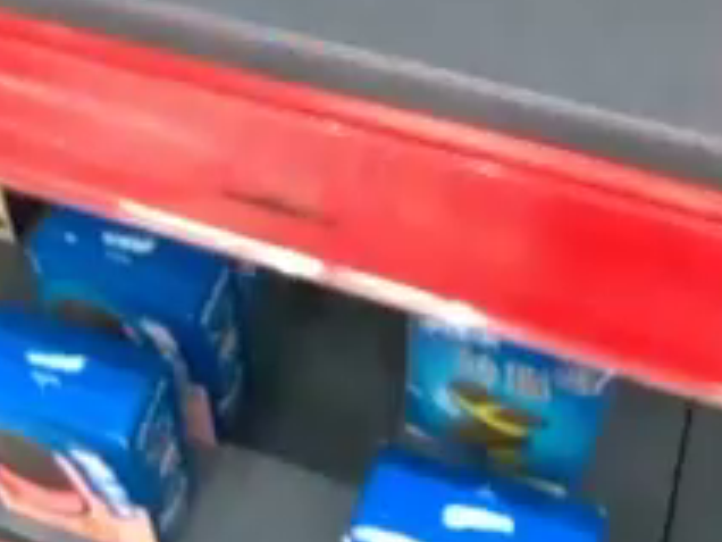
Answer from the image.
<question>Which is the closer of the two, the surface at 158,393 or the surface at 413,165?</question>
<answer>It's the surface at 413,165.</answer>
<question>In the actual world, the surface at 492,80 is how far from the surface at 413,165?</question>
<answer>They're about 2.3cm apart.</answer>
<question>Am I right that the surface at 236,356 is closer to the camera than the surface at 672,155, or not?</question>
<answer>No</answer>
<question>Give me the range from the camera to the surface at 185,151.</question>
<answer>It's about 23.3cm away.</answer>
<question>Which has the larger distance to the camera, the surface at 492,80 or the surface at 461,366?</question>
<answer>The surface at 461,366, it's more distant.</answer>
